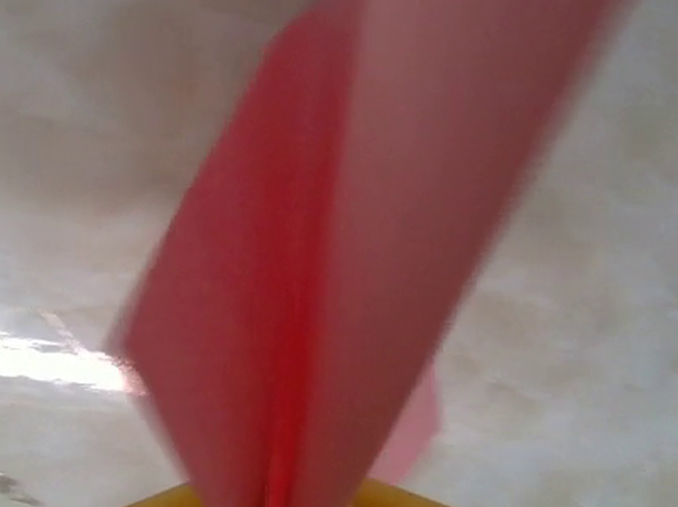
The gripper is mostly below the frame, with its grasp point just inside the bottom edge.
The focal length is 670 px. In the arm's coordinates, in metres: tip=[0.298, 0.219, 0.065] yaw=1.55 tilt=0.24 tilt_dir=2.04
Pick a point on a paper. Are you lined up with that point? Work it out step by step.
Paper: pixel (416, 176)
Spot straight below the gripper: (227, 326)
Offset right in the image ≈ 0.041 m
Offset up in the image ≈ 0.032 m
Image right, in the arm's axes = (cos(yaw), sin(yaw)) = (cos(1.55), sin(1.55)) = (0.021, 1.000)
Image up, in the arm's axes = (-sin(yaw), cos(yaw)) = (-1.000, 0.021)
Move = offset right × image right + offset up × image up = 0.041 × (0.021, 1.000) + 0.032 × (-1.000, 0.021) = (-0.031, 0.042) m
Goal = tip + move = (0.298, 0.219) + (-0.031, 0.042) = (0.267, 0.261) m
Length of the move = √((-0.031)² + 0.042²) = 0.052 m
Lined up (within 0.02 m)? 0.052 ≥ 0.02, so no
